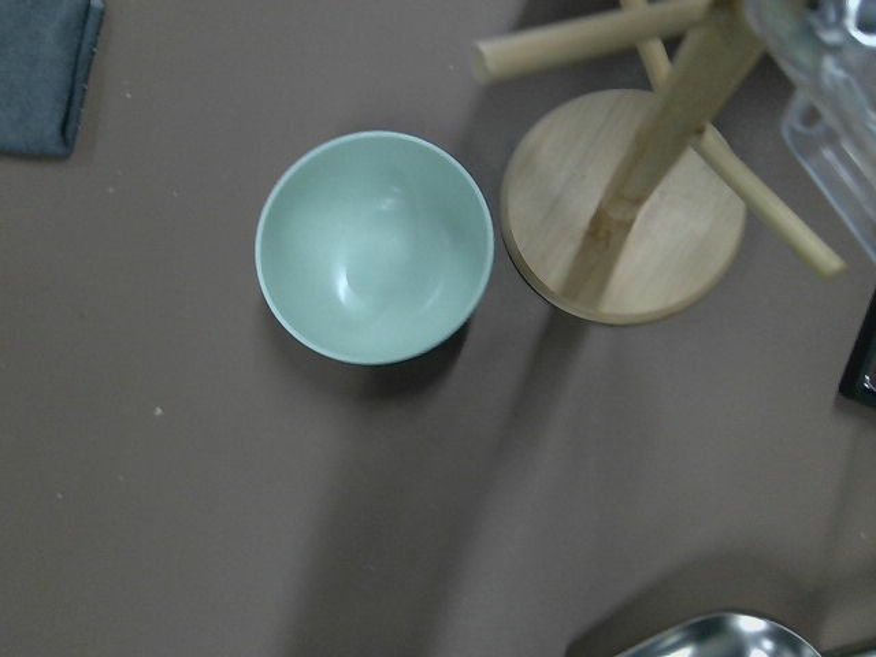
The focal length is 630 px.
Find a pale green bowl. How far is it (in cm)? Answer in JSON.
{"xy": [375, 233], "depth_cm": 40.3}
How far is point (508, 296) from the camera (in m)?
0.40
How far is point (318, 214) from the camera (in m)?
0.39
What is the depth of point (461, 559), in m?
0.38
